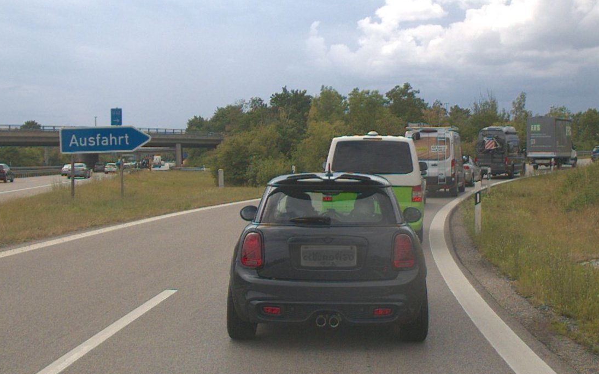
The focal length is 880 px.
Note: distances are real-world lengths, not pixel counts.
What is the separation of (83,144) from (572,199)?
731 inches

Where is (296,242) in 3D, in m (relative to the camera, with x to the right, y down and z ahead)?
(-0.03, 0.44, 7.35)

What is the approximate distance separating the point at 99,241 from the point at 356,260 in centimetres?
1017

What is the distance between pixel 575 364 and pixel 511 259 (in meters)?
6.05

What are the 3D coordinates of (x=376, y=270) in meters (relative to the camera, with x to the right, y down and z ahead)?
(0.63, 0.65, 7.26)

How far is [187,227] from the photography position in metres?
19.5

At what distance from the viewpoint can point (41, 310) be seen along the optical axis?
30.2 feet

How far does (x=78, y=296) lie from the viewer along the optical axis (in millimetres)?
10173

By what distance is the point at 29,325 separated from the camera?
838cm

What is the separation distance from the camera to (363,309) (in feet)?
23.5

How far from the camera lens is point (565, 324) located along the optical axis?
8757 mm

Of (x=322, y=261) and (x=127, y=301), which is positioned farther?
(x=127, y=301)

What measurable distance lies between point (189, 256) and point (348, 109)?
65.7 m

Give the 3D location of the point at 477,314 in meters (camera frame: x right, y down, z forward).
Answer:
(1.82, 1.24, 9.01)

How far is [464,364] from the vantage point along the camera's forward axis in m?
6.83

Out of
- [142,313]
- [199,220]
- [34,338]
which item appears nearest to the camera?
[34,338]

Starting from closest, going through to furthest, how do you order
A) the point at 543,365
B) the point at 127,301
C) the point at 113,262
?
the point at 543,365
the point at 127,301
the point at 113,262

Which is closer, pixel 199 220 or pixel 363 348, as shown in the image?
pixel 363 348

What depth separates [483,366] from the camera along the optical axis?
686 centimetres

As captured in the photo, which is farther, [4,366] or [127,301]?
[127,301]

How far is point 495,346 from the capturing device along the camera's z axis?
24.5ft

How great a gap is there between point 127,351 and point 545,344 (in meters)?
3.50

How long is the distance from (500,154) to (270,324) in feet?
146
